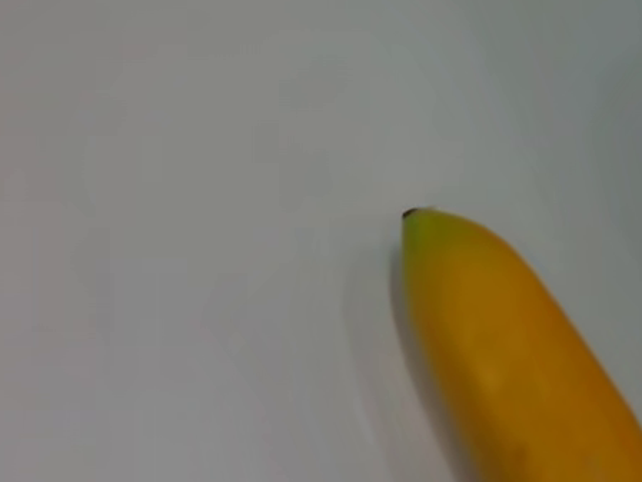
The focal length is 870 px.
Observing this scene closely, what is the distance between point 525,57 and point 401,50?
0.153ft

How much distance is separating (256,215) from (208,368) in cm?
5.2

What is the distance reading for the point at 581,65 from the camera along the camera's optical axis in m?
0.316

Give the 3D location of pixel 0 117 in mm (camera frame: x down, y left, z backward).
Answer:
(-38, 97, -272)

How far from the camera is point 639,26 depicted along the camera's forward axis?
332 millimetres

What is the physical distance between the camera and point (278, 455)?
0.216 meters

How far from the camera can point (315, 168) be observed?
0.896 ft

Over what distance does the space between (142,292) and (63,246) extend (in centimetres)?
2.6

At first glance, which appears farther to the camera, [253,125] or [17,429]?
[253,125]

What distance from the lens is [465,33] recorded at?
0.320 metres

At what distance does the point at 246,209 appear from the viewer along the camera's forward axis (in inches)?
10.23

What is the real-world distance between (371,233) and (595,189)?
0.079 m

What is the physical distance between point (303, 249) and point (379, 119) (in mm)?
62

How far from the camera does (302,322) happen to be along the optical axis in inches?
9.34

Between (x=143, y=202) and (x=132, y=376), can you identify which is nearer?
(x=132, y=376)

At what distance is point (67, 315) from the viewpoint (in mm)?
231

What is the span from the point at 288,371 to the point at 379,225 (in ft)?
0.185

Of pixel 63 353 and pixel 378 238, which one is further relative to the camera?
pixel 378 238

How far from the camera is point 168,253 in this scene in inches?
9.68

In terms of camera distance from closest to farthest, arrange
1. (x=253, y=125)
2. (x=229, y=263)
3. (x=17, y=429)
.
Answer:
(x=17, y=429), (x=229, y=263), (x=253, y=125)

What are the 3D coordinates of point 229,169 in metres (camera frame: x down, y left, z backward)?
(-0.022, 0.028, -0.269)

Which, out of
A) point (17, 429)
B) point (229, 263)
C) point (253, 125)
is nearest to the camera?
point (17, 429)

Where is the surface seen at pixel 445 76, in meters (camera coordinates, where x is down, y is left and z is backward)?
(-0.058, -0.044, -0.305)
